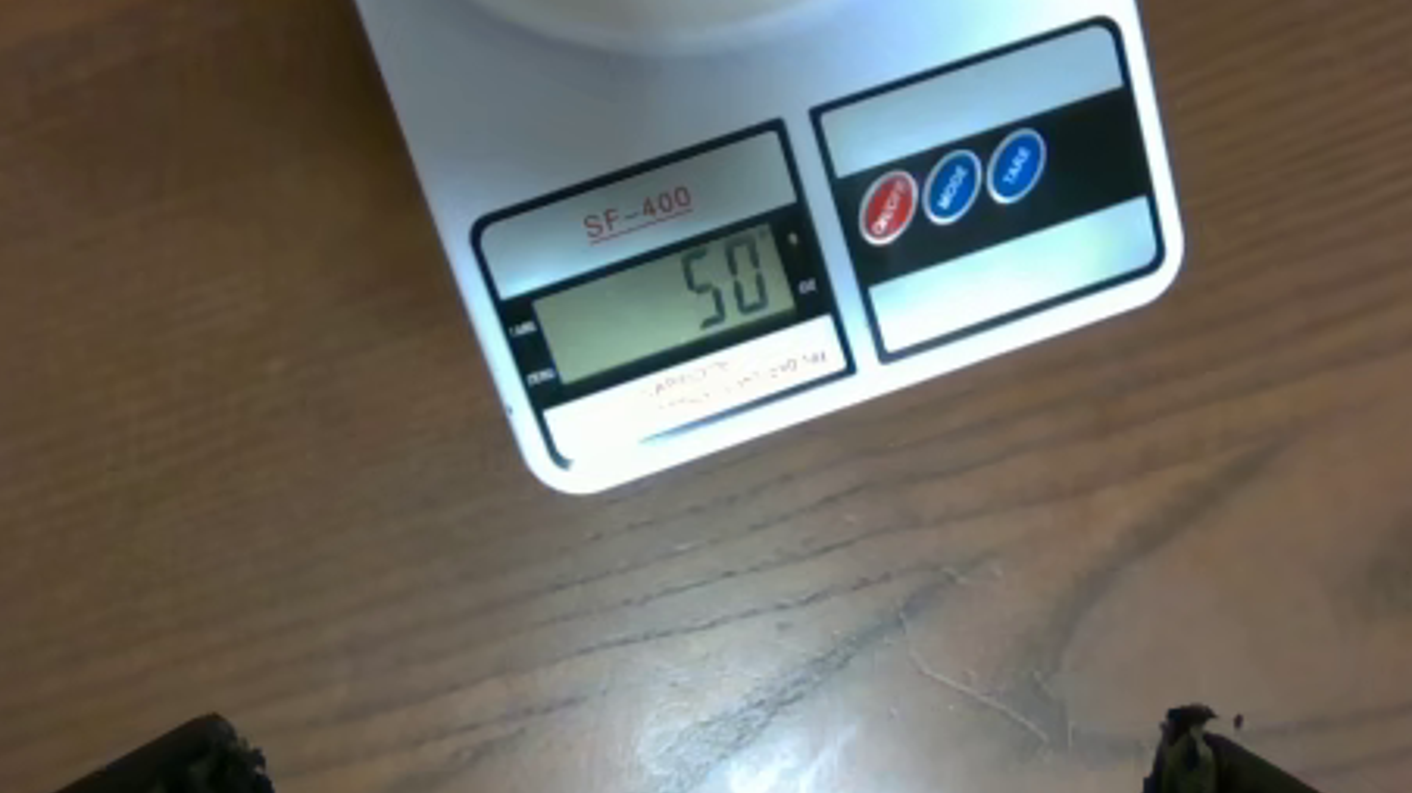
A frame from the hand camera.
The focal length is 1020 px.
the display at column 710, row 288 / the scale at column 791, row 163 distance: 3.0 centimetres
